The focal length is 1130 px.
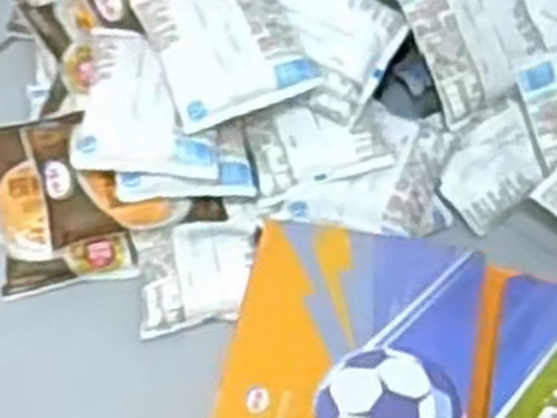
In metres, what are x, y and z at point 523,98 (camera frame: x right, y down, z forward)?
(0.177, -0.080, 0.829)

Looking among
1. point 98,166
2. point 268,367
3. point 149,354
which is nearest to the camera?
point 268,367

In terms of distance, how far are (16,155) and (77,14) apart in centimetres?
12.2

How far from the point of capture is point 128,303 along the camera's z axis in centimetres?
82.9

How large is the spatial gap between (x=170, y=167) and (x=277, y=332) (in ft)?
0.522

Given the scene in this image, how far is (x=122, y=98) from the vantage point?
2.497 feet

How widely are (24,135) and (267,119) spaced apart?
0.561ft

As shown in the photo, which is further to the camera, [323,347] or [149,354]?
[149,354]

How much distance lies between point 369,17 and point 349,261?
20.8 centimetres

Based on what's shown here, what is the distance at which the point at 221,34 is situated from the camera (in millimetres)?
779

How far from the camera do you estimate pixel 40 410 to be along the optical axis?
0.828 m

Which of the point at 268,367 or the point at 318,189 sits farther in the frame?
the point at 318,189

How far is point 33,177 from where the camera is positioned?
2.555ft

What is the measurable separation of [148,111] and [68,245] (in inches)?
4.25

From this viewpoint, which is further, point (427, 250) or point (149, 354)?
point (149, 354)

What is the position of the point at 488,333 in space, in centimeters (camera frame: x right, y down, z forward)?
(11.9, 7.1, 64.8)

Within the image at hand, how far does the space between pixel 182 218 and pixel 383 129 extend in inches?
6.19

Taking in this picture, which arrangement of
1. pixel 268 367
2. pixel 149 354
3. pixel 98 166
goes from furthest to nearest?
pixel 149 354
pixel 98 166
pixel 268 367

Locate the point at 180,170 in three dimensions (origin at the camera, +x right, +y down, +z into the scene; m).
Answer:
(-0.065, -0.026, 0.750)

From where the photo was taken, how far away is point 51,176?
30.07 inches

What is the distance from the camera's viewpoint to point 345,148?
30.72 inches

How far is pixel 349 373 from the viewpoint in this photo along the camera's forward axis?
630 mm

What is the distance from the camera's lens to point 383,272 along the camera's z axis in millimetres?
669
